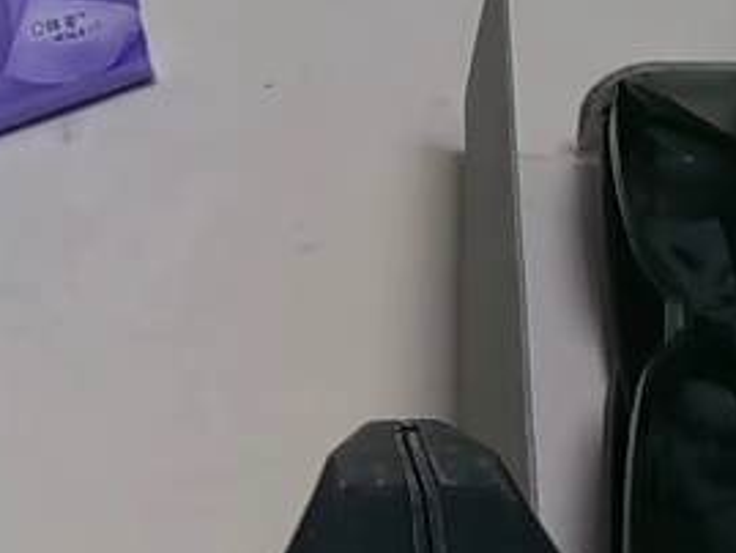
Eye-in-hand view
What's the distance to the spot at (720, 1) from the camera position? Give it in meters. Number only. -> 0.306
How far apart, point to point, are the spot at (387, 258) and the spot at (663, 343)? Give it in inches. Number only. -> 2.8
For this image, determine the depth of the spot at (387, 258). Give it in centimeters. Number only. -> 23.6
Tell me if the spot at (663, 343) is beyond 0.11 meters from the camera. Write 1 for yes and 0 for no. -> 1
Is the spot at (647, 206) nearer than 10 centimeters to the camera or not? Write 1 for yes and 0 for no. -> 0
